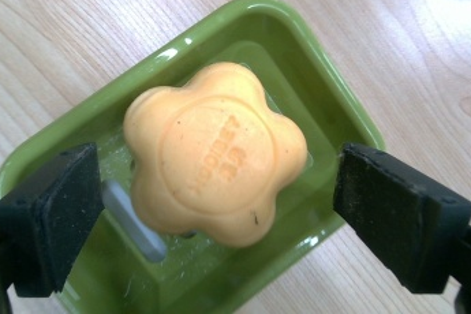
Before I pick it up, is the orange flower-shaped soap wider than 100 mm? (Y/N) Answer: N
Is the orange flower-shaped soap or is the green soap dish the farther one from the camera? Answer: green soap dish
